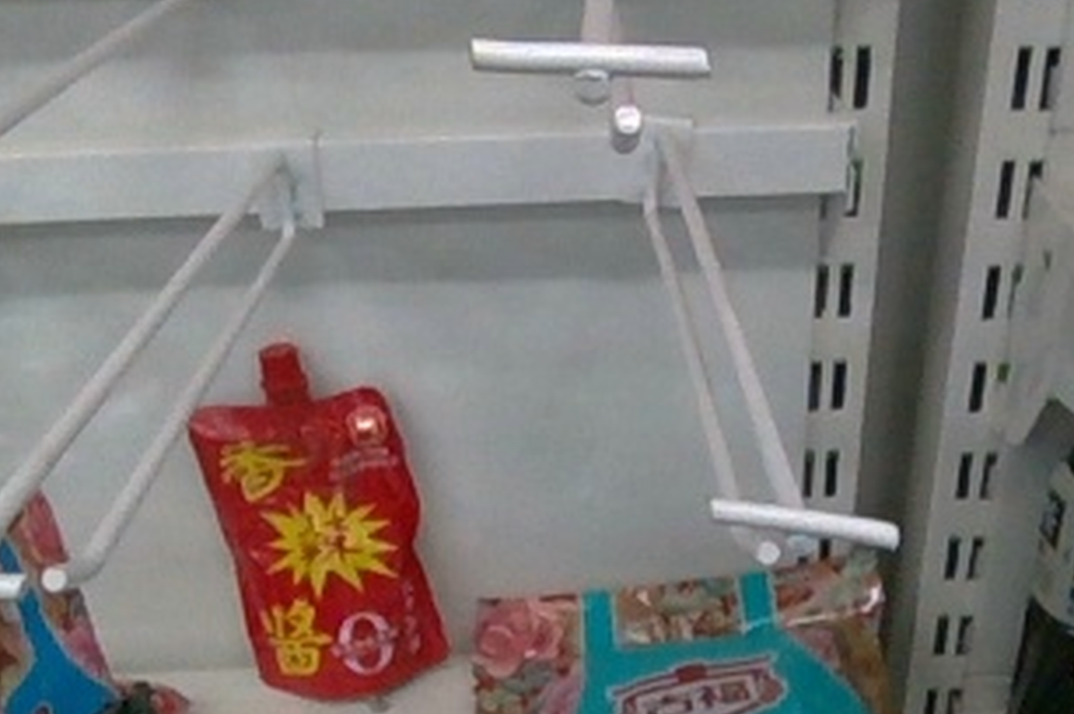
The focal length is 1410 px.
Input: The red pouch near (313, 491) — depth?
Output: 25.3 in
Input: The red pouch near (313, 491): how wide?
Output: 3.5 in
